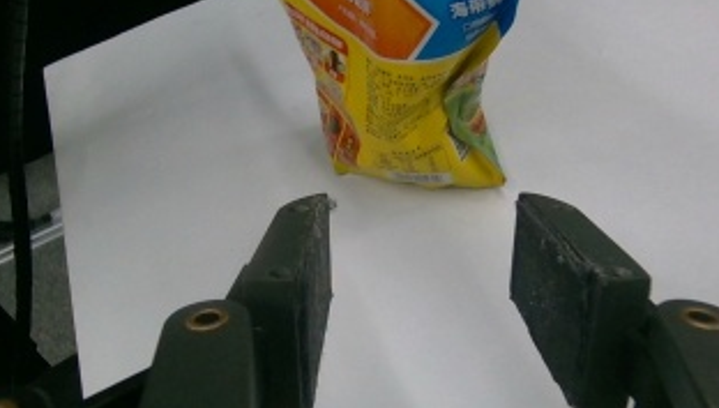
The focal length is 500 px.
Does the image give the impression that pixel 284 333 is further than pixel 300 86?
No

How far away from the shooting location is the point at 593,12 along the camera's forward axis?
0.331m

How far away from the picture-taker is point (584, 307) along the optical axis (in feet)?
0.238

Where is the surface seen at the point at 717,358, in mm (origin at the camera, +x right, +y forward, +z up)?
(43, 58, -19)

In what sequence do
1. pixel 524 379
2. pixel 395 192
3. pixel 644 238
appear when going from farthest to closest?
1. pixel 395 192
2. pixel 644 238
3. pixel 524 379

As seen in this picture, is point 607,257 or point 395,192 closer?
point 607,257

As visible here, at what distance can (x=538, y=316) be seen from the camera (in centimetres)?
9.0

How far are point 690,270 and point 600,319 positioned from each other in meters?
0.180

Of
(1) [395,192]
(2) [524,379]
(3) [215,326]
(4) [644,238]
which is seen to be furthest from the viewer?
(1) [395,192]

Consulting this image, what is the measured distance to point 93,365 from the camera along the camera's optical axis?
25.1 centimetres

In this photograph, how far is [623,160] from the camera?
0.837 ft

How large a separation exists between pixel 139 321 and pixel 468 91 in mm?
199

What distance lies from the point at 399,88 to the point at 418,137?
0.108 feet

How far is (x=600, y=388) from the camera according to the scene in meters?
0.074

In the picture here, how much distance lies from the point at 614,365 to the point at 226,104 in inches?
12.50

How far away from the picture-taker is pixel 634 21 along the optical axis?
317mm

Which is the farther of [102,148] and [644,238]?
[102,148]

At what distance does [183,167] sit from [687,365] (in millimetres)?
307

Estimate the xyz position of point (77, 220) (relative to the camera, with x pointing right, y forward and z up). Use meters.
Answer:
(-0.172, 0.314, -0.010)

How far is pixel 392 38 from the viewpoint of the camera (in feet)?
0.593

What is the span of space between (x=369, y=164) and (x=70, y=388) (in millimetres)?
231

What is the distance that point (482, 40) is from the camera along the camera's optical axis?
0.181 meters

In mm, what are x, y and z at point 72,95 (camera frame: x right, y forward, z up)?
(-219, 394, 83)
